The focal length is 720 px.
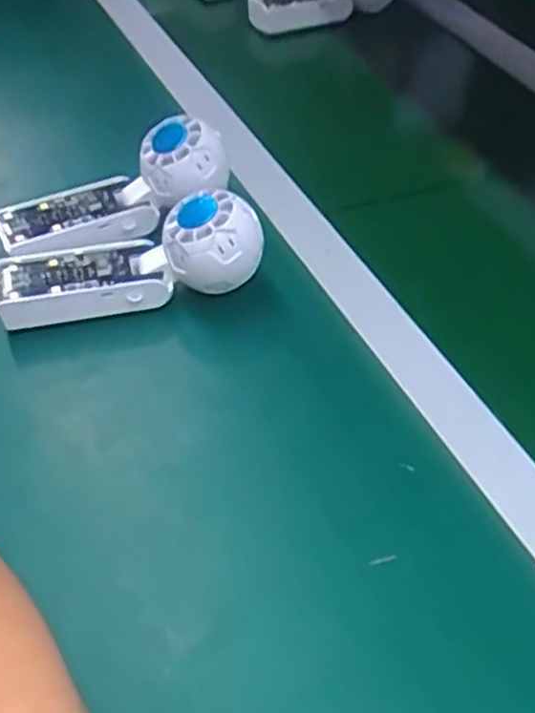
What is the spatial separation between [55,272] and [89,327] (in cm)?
4.0

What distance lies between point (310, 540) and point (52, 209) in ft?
0.98

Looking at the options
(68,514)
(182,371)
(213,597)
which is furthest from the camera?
(182,371)

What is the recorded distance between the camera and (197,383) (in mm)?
445

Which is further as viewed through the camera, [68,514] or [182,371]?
[182,371]

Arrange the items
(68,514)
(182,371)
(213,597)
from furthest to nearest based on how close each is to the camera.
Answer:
(182,371), (68,514), (213,597)

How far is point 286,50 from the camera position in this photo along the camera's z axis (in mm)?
892

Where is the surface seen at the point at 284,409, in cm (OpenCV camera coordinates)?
(1.0, 3.2, 42.4)

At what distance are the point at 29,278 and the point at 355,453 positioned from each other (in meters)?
0.24

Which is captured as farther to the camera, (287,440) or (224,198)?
(224,198)

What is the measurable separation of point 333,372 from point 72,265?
18.2cm

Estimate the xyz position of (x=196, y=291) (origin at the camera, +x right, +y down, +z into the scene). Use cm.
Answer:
(-4.7, -4.2, 48.8)

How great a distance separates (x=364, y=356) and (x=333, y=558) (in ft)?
0.49

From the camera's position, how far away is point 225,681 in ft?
1.03

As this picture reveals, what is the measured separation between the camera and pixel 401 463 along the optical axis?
0.40 meters

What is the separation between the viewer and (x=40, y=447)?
0.41m

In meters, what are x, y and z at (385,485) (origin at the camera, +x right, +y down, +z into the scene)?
(0.065, 0.071, 0.388)

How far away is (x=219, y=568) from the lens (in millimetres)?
345

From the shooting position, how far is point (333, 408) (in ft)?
1.40

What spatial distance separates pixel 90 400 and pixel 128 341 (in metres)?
0.05

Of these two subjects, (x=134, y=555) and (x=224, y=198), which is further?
(x=224, y=198)

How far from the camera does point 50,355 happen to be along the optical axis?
0.47 metres

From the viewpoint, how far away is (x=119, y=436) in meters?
0.41
